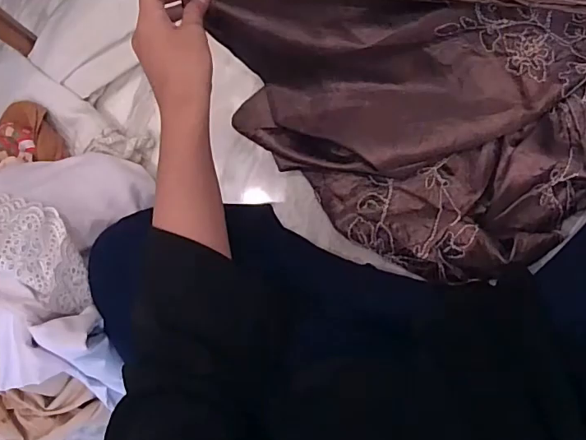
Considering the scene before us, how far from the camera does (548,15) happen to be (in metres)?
0.469

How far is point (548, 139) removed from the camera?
1.635ft

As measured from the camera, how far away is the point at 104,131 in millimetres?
630

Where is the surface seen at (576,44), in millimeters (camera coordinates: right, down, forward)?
(328, -199, 495)

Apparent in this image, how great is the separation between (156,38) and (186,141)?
9.0 centimetres

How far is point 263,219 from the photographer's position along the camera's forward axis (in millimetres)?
496

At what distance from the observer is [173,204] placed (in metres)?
0.404

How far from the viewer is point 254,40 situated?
49.9 centimetres

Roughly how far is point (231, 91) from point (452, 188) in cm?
29.4

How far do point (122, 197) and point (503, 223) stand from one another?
434mm

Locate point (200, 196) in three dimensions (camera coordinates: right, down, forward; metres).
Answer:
(-0.075, -0.017, 0.408)

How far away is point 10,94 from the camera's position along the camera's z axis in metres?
0.649

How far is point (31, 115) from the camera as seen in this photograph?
2.003 ft

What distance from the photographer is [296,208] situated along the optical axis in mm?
601

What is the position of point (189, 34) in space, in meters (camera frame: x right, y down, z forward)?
(-0.090, -0.150, 0.395)
